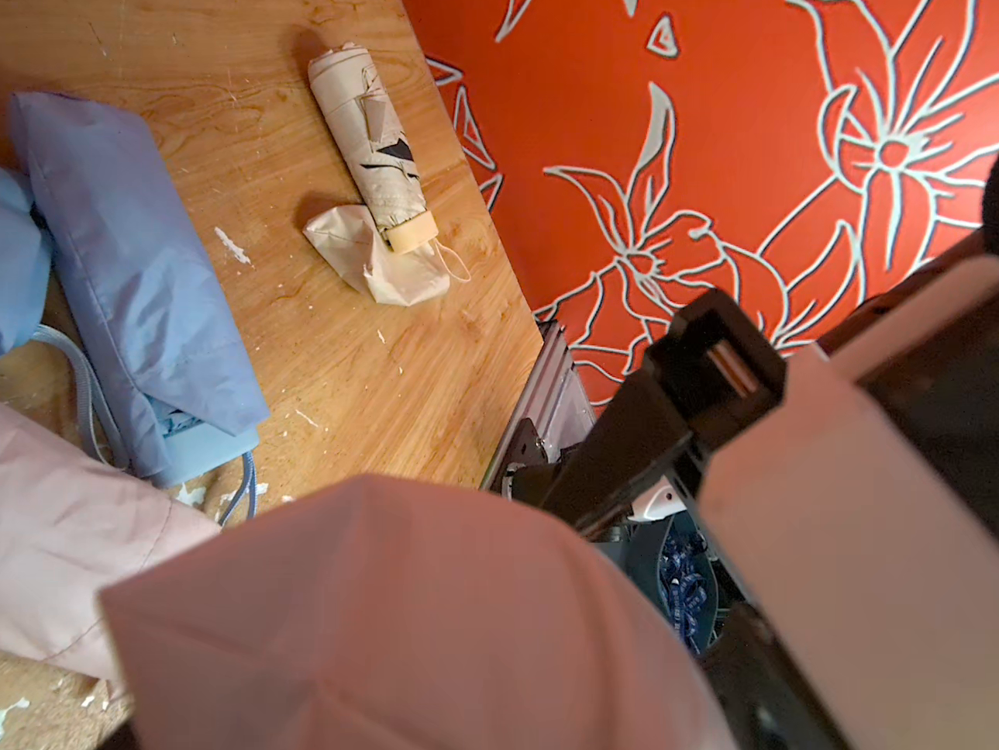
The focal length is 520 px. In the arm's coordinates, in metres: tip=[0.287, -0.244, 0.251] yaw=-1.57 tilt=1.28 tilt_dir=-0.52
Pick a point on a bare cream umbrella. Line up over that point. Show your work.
Bare cream umbrella: at (370, 150)
Going straight down, the gripper lands at: (10, 642)
Offset right in the image ≈ 0.114 m
Offset up in the image ≈ 0.334 m
Image right, in the arm's axes = (cos(yaw), sin(yaw)) = (cos(-1.57), sin(-1.57)) = (0.001, -1.000)
Image up, in the arm's axes = (-sin(yaw), cos(yaw)) = (1.000, 0.001)
Move = offset right * image right + offset up * image up = 0.114 * (0.001, -1.000) + 0.334 * (1.000, 0.001) = (0.334, -0.114) m
Target = tip + move = (0.287, -0.244) + (0.334, -0.114) = (0.621, -0.358) m
Length of the move = sqrt(0.334^2 + (-0.114)^2) = 0.353 m
Lined up before moving (within 0.02 m)? 0.353 >= 0.02, so no
